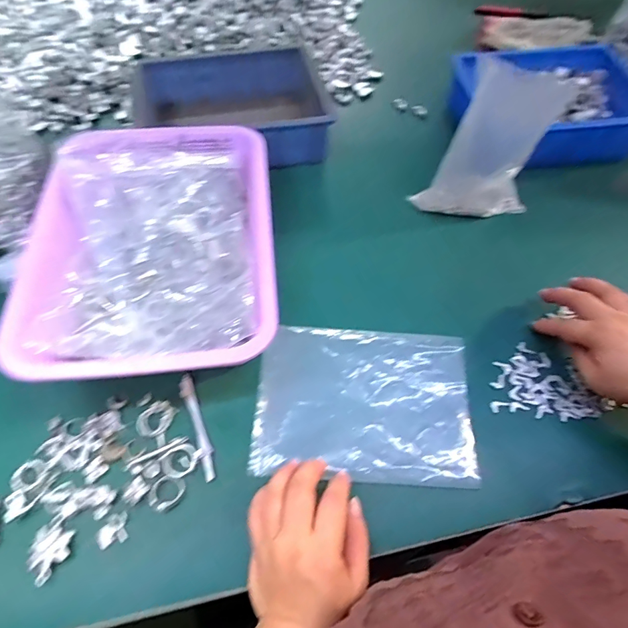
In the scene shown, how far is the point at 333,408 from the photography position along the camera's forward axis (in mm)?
399

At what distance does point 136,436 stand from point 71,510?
7.1 cm

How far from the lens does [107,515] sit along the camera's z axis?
34.0 centimetres

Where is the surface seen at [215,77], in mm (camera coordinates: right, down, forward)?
(-142, -342, 604)

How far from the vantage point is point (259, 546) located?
31.0cm

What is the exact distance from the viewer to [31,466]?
0.355 m

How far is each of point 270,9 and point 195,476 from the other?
0.669 m

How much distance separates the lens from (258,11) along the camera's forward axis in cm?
63.7

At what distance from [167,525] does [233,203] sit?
0.330 m

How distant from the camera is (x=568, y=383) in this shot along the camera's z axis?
41.5 cm

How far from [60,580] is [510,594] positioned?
12.39 inches

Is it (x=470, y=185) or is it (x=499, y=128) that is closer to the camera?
(x=499, y=128)

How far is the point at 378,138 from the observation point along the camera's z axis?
0.608 m

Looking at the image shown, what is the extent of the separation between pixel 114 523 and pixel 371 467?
21.7 centimetres

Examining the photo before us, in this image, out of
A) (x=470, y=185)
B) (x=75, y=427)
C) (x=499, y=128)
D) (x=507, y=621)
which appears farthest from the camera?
(x=470, y=185)

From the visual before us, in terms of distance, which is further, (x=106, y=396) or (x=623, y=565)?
(x=106, y=396)

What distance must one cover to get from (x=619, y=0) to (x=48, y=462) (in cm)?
85.8

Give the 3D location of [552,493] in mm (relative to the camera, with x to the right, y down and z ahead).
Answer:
(209, 157, 366)

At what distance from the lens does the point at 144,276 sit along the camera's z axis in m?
0.416

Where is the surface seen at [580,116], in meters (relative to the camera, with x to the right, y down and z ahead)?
(0.360, -0.267, 0.565)

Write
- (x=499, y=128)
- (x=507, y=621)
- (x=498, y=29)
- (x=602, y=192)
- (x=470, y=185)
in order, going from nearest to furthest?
(x=507, y=621) < (x=499, y=128) < (x=470, y=185) < (x=602, y=192) < (x=498, y=29)

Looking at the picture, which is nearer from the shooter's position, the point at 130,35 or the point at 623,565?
the point at 623,565

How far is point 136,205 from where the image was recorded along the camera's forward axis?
0.445m
